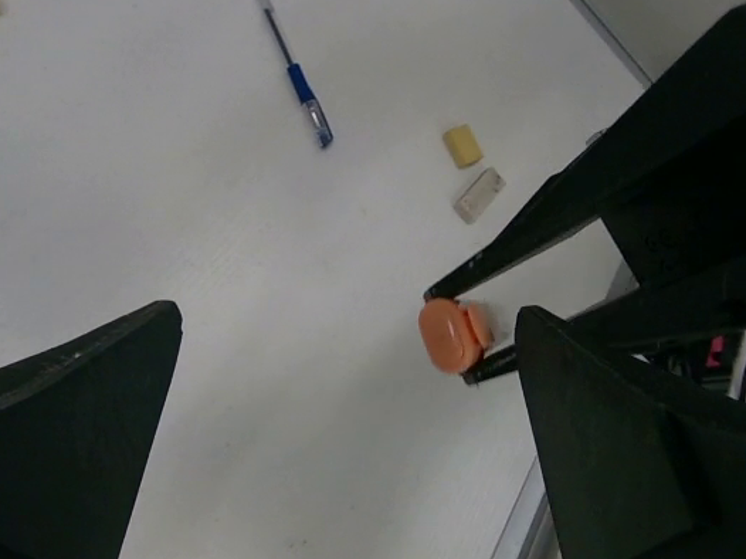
(1) Split the photo with one vertical cut so the orange-capped highlighter at <457, 334> and the blue pen at <305, 94> land in different parts: is the orange-capped highlighter at <457, 334> in the right or left part?
Solution: Right.
(2) Would the camera flash's light be weaker by the time it reached the orange-capped highlighter at <457, 334> than at the blue pen at <305, 94>?
Solution: No.
(3) On a mirror-reversed display of this view, which side of the orange-capped highlighter at <457, 334> would the blue pen at <305, 94> show up on, right or left?
Solution: Right.
